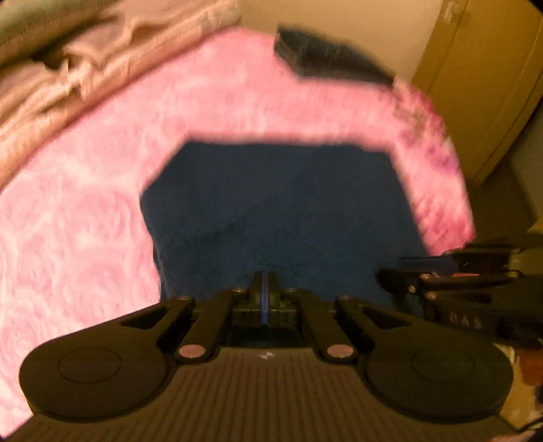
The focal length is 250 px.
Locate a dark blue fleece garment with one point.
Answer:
[278, 211]

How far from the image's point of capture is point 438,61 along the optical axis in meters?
1.023

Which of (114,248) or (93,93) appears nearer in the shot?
(114,248)

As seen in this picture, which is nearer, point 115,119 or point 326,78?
point 115,119

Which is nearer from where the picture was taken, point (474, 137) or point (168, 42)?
point (168, 42)

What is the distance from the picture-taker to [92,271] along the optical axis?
0.719 feet

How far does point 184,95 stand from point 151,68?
18.4cm

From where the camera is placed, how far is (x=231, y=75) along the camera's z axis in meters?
0.515

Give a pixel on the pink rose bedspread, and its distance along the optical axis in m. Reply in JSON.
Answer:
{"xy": [85, 204], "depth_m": 0.263}

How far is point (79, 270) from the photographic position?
8.47 inches

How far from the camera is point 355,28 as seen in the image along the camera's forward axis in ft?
3.907

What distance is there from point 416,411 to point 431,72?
171.7 centimetres

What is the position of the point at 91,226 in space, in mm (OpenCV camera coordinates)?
(-208, 8, 248)

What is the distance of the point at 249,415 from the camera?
0.039 metres

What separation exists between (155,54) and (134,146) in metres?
0.326

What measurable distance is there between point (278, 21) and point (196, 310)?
1.851 m

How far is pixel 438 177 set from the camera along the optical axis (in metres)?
0.392

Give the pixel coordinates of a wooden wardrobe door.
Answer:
[482, 85]

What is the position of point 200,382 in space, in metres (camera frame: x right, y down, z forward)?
(-0.015, 0.038, 0.048)

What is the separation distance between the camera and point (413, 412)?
1.33 inches
